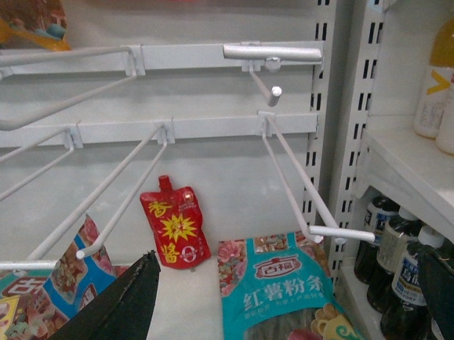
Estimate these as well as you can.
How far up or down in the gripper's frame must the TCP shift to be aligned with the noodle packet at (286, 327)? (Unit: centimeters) Go 28.9 cm down.
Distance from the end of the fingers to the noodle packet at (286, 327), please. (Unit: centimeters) About 34.9 cm from the noodle packet at (286, 327).
